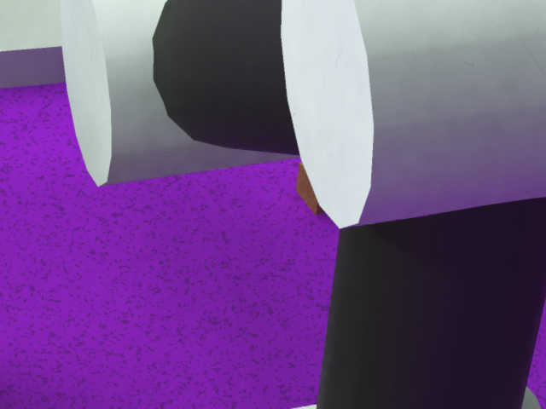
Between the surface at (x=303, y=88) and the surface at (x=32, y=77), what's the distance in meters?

0.56 m

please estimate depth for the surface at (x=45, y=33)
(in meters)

1.37 m

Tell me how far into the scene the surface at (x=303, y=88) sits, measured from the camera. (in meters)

0.79 m

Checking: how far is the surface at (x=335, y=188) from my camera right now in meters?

0.77 m

